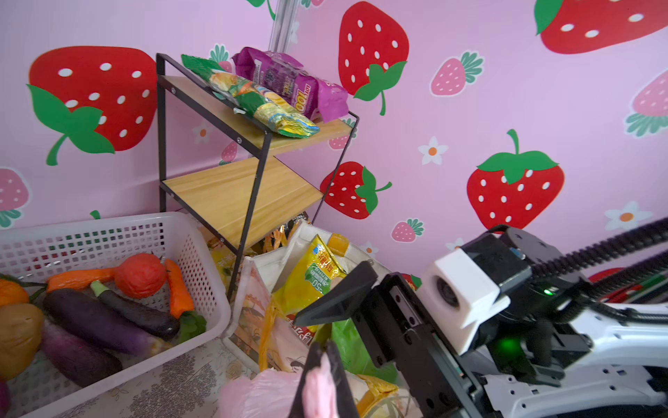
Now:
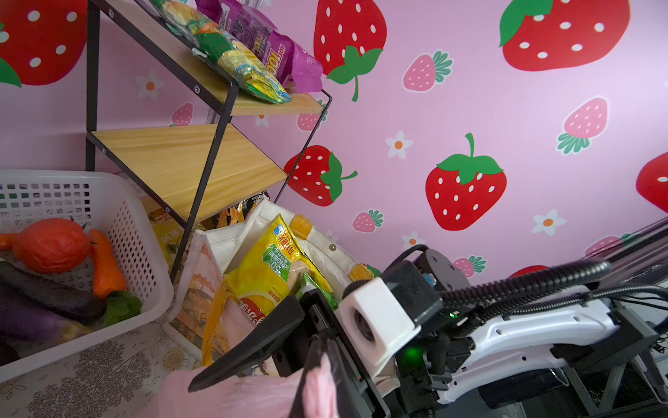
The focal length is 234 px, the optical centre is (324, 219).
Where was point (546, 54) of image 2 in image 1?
[596, 32]
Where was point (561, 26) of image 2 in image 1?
[610, 0]
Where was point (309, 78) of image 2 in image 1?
[335, 105]
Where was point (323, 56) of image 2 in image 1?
[348, 78]
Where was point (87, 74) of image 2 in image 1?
[158, 135]
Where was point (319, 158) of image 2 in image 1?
[353, 173]
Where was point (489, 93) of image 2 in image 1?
[530, 84]
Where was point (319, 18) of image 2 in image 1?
[342, 45]
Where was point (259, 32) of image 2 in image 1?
[287, 77]
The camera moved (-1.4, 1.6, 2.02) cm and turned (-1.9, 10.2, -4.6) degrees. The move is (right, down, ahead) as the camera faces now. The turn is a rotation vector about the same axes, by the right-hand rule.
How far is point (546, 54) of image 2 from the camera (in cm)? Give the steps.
Same point in image 1: (596, 32)
Lens distortion: small, but non-square pixels can throw off triangulation
Depth ≈ 43.1 cm
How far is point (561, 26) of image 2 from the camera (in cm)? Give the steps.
Same point in image 1: (610, 0)
Lens distortion: small, but non-square pixels can throw off triangulation
Depth ≈ 41.1 cm
